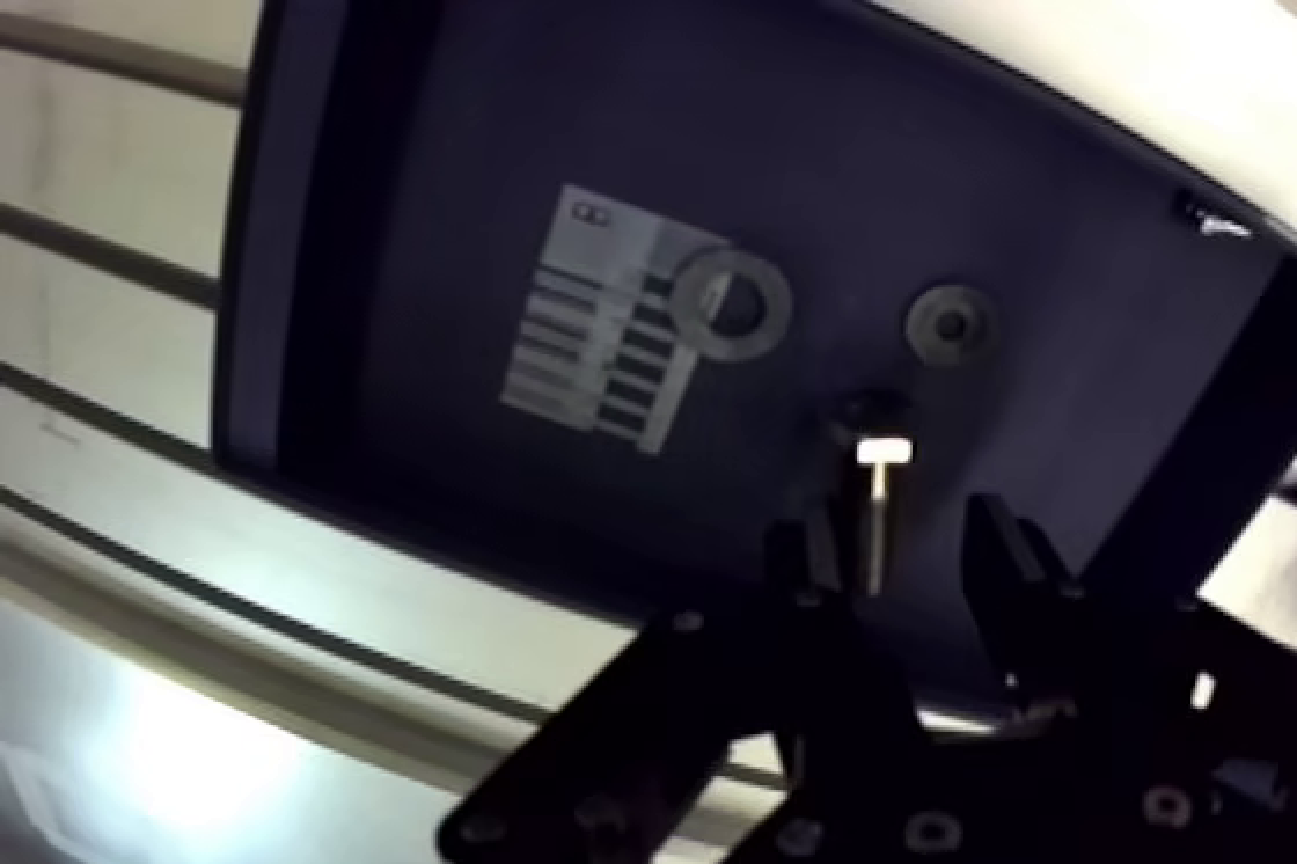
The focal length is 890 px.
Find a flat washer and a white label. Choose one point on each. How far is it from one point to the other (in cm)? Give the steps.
Flat washer: at (730, 297), depth ~ 16.9 cm
White label: at (594, 348), depth ~ 17.6 cm
Gap in the image plane ~ 2.9 cm
Depth gap = 17.6 - 16.9 = 0.7 cm
Distance = sqrt(gap in the image plane**2 + depth gap**2) = sqrt(2.9**2 + 0.7**2) = 3.0 cm
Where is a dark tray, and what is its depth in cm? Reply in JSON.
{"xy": [441, 207], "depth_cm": 16.1}
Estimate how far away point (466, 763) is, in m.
0.251
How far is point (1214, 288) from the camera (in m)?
0.165
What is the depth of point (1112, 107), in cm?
15.3
